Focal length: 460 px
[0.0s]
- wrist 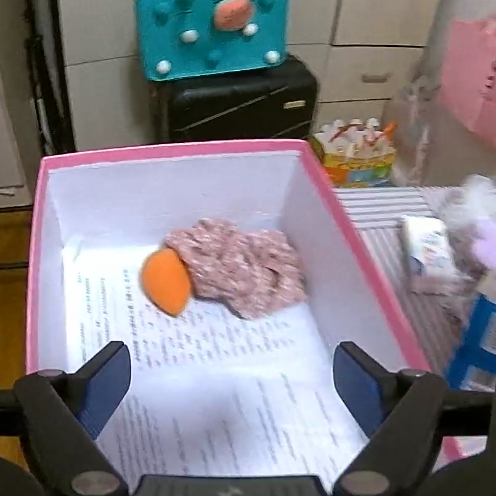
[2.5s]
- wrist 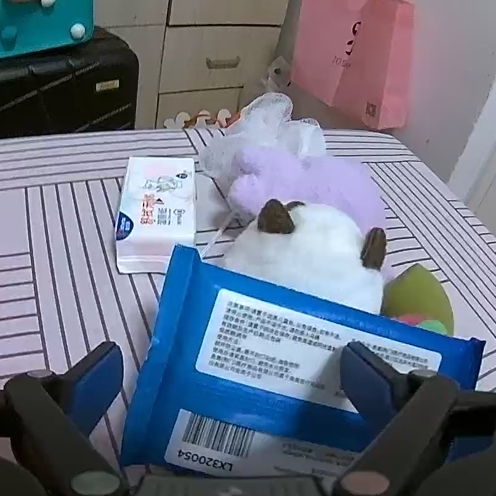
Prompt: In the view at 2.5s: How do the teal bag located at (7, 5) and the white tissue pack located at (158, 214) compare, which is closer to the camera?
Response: The white tissue pack

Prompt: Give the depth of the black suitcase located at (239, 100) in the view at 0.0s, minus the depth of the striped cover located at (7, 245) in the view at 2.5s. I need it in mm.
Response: 678mm

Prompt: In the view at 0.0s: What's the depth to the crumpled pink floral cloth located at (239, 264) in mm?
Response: 336mm

